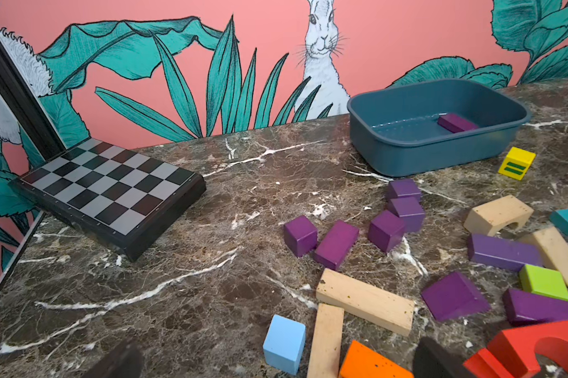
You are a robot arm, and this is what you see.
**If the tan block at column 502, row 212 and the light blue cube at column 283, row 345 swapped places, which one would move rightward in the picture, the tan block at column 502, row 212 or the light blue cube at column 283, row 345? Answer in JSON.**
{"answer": "the light blue cube"}

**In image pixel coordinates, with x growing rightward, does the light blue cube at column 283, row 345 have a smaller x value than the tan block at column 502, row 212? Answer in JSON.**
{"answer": "yes"}

